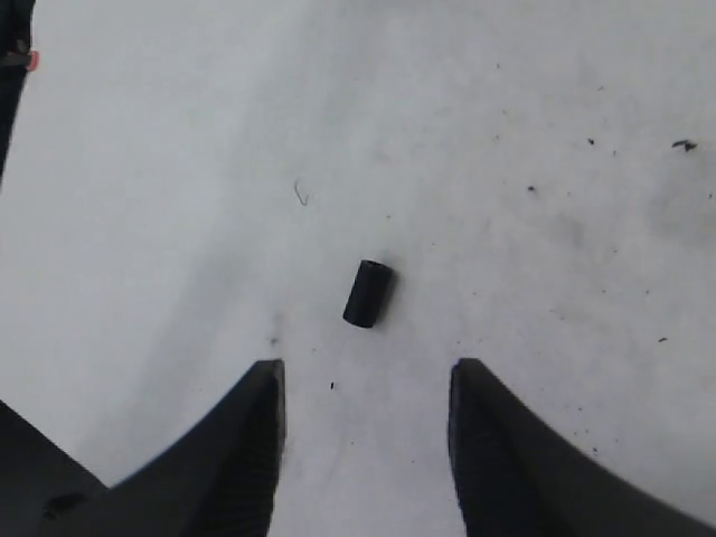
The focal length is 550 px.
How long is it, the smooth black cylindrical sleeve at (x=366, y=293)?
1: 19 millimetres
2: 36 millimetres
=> 2
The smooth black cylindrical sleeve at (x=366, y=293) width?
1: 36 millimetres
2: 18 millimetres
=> 2
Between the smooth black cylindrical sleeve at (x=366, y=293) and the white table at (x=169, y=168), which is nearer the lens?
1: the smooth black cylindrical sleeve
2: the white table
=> 1
